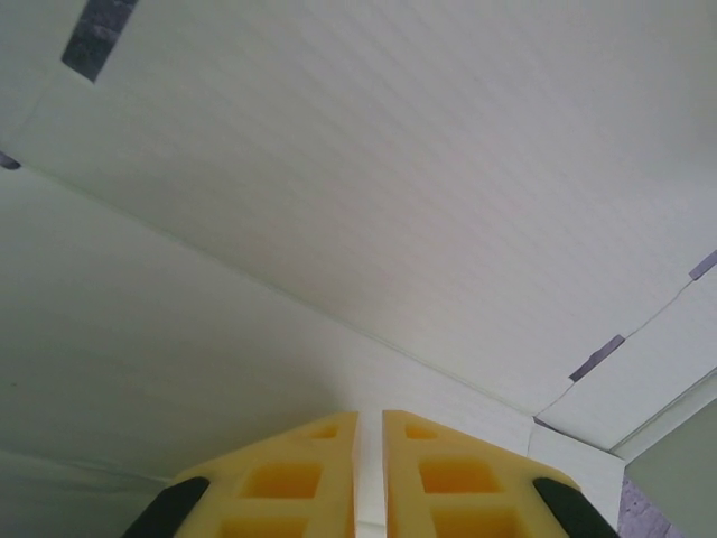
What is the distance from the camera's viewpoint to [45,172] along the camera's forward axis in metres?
0.07

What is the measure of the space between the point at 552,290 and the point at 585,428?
0.226 ft

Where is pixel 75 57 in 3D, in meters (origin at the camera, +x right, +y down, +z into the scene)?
(-0.044, -0.032, 0.066)

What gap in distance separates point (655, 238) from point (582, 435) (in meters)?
0.08

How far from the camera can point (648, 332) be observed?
0.452 feet

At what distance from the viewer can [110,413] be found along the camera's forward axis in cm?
7.6

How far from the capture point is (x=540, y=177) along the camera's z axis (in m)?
0.10

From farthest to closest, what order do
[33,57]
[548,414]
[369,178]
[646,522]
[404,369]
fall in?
[646,522] → [548,414] → [404,369] → [369,178] → [33,57]

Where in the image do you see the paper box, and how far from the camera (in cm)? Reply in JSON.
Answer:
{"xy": [337, 168], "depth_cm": 8.5}

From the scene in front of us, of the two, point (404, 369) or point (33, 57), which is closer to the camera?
point (33, 57)

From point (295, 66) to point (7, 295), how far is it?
58mm

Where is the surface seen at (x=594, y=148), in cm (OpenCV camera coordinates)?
(5.3, -2.8, 10.0)

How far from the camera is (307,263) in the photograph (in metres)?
0.09

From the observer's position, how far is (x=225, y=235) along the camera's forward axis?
0.08 meters

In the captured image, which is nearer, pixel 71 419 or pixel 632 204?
pixel 71 419

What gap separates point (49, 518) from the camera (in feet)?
0.24

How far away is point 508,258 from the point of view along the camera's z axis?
0.11 metres

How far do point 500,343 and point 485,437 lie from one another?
30mm
